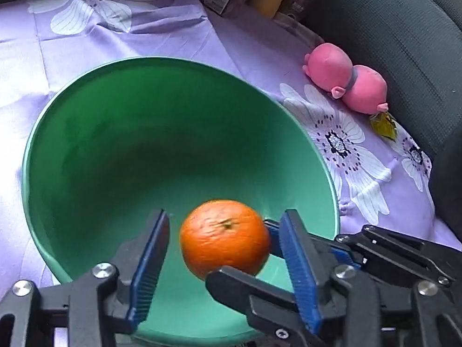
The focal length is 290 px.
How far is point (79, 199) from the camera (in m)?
0.189
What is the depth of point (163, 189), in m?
0.232
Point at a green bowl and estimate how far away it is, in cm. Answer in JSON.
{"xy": [138, 137], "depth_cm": 24.2}
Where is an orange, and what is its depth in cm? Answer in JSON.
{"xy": [223, 232], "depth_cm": 11.0}
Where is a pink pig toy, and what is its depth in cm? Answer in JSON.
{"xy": [360, 86], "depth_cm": 47.3}
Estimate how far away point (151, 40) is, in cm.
35.0
